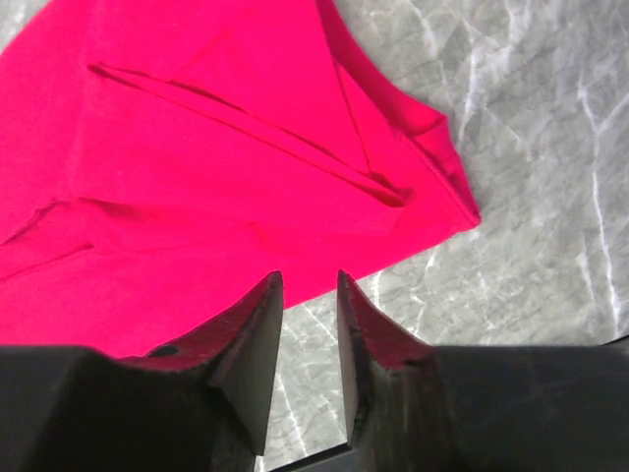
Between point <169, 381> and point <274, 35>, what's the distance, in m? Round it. Roughly 0.20 m.
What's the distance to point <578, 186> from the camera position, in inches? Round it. Roughly 9 in.
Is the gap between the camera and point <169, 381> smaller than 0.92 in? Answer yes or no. No.
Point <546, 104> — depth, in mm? Roughly 203 mm.
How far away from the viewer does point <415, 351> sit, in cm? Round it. Roughly 7 cm.
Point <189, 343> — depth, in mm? Roughly 81 mm.
